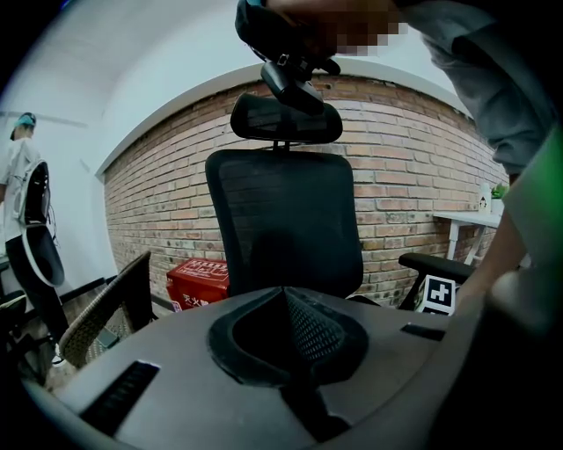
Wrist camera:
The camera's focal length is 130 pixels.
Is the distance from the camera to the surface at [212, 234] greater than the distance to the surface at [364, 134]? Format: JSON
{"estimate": true}
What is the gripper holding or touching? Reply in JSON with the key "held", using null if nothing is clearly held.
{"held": null}
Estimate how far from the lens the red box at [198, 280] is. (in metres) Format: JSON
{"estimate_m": 0.479}
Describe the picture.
A fisheye view shows a black mesh office chair in front of a brick wall, with a red box behind it, a person standing at the left and someone's arm reaching in at the upper right.
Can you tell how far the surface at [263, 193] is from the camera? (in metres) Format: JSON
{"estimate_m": 0.394}
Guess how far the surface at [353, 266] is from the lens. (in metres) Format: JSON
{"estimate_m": 0.411}
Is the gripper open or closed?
I can't tell for sure, because the gripper's jaws aren't clearly visible.
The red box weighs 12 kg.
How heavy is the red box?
12 kg
